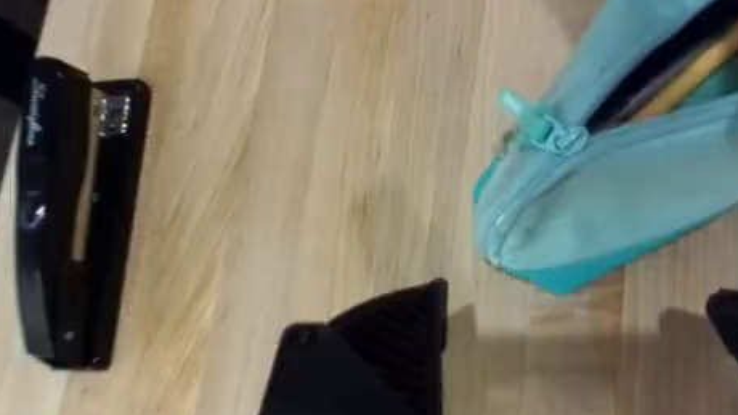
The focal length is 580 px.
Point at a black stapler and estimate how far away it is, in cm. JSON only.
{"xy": [76, 213], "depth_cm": 33.8}
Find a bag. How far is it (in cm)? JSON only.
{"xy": [693, 164], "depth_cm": 24.0}
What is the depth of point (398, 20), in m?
0.356
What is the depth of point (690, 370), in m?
0.285
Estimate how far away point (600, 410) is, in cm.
28.9
